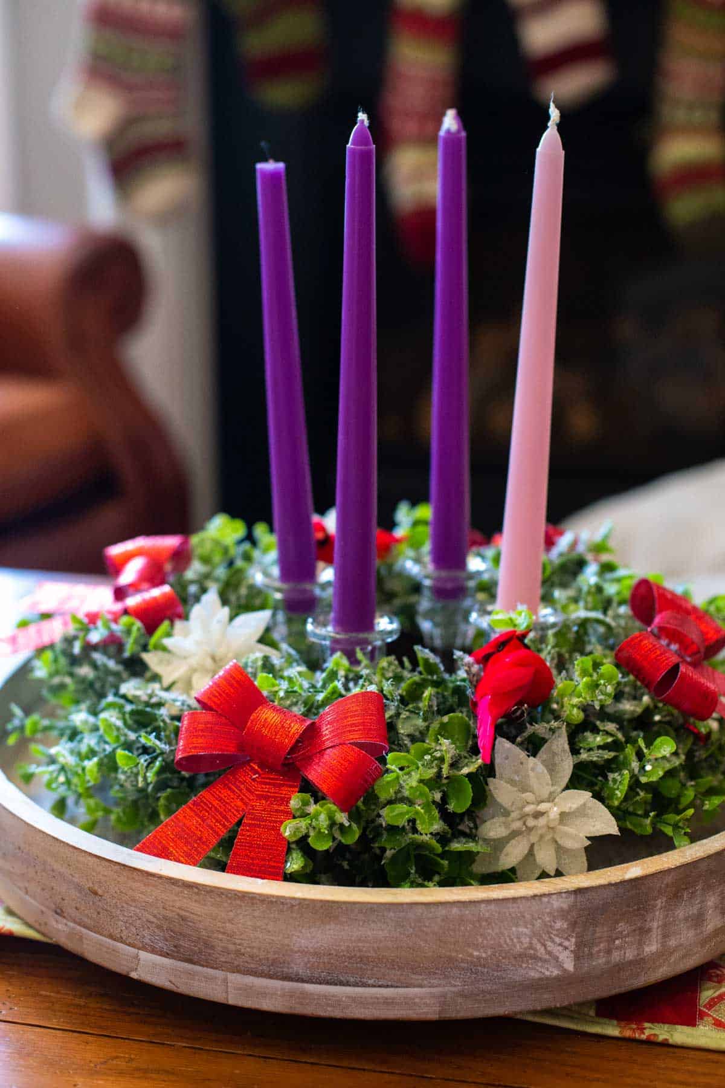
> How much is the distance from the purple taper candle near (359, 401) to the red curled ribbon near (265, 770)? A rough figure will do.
About 7 inches.
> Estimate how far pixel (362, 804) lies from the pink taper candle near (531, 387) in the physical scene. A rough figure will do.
Best guess: 8 inches.
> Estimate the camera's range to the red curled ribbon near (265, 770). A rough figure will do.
Estimated at 31 inches.
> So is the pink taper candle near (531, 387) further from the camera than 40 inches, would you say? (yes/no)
No.
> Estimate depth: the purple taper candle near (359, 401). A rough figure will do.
Roughly 32 inches from the viewpoint.
